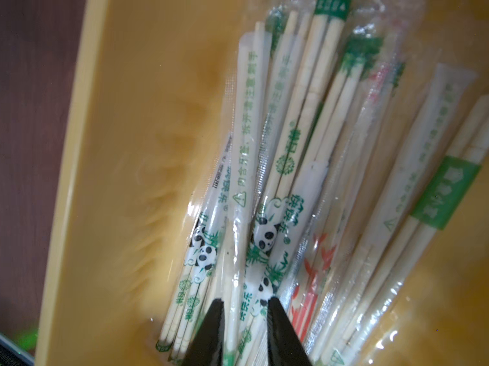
The fingertips would draw even with the paired disposable chopsticks @ (299, 140) after a forward move of 30 mm.
My fingers reach the storage box @ (83, 173) once I move 54 mm to the left, 61 mm up and 1 mm forward.
To point right at the paired disposable chopsticks @ (299, 140), I need to shift 20 mm to the right and 65 mm up.
